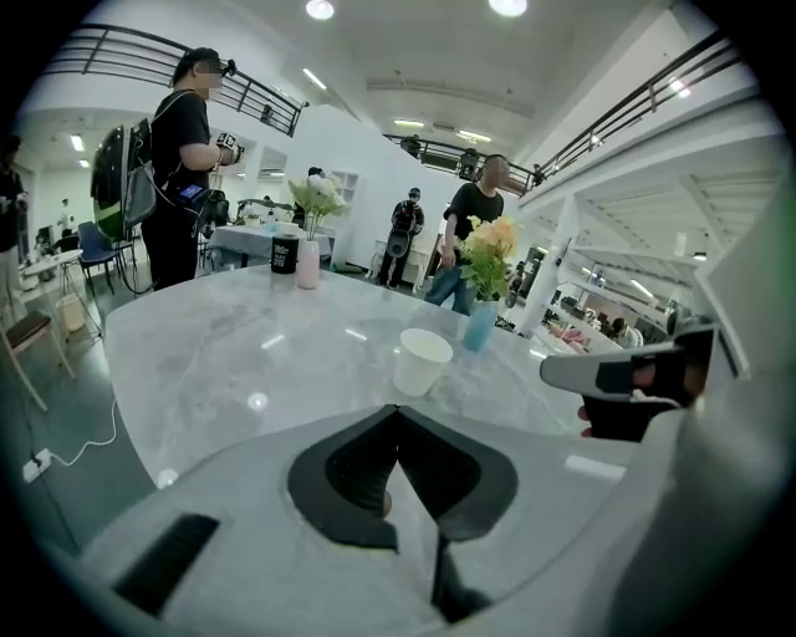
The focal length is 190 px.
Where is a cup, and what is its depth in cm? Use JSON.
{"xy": [421, 361], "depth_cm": 21.1}
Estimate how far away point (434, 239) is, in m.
3.428
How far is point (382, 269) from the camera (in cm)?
311.8
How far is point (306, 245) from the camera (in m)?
0.438
